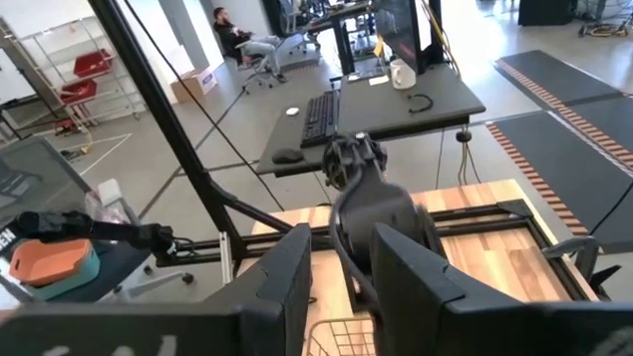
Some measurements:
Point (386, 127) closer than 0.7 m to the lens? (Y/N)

N

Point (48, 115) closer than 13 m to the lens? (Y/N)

Y

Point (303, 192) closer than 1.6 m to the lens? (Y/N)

N

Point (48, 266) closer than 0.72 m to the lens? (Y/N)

N

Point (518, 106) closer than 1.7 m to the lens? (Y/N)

N

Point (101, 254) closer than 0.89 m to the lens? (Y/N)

N

